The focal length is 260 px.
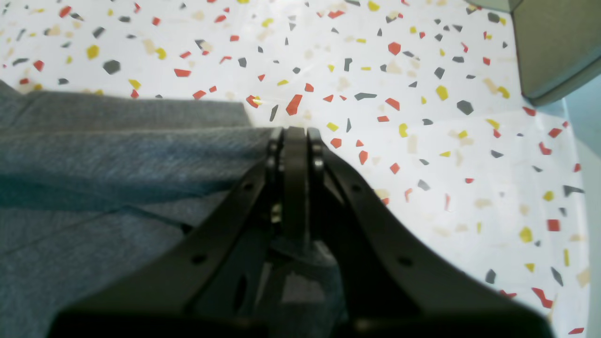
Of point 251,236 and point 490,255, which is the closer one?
point 251,236

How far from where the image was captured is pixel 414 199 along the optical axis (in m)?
0.202

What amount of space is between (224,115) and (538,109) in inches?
10.86

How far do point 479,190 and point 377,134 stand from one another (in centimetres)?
9.3

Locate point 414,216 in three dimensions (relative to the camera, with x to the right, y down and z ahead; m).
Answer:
(0.088, 0.036, 0.198)

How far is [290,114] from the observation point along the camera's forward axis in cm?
21.5

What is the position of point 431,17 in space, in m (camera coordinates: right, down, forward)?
(0.129, -0.150, 0.253)

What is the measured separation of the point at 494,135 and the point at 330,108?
5.69 inches

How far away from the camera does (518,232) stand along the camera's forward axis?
0.200 metres

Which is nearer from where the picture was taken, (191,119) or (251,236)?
(251,236)

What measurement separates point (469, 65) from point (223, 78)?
22.6cm

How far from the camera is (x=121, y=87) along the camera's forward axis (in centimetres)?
21.1

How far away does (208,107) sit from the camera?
19.2 cm

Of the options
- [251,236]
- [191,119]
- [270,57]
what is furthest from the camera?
[270,57]

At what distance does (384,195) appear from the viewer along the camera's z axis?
0.201 meters

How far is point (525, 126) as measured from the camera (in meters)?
0.226

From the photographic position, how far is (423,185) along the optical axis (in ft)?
0.674

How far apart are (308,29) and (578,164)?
266 millimetres

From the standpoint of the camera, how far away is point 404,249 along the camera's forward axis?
6.2cm

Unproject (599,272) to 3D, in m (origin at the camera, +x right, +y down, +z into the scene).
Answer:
(0.232, 0.081, 0.195)

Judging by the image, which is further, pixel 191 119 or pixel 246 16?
pixel 246 16

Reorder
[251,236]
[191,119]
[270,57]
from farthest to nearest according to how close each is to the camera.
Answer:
1. [270,57]
2. [191,119]
3. [251,236]

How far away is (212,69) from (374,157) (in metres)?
0.156
